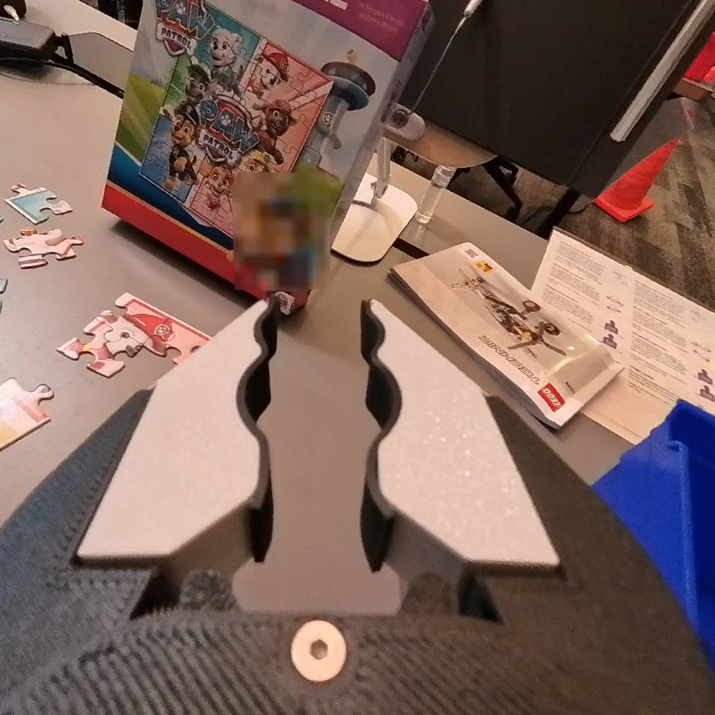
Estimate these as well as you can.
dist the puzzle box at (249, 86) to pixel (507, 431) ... 29.0 cm.
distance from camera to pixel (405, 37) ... 25.2 cm.
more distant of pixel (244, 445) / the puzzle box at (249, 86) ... The puzzle box at (249, 86).
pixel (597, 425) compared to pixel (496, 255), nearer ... Pixel (597, 425).
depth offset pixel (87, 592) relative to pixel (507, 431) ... -3.0 cm.
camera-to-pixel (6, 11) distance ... 51.5 cm.
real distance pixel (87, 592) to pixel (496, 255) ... 51.3 cm.
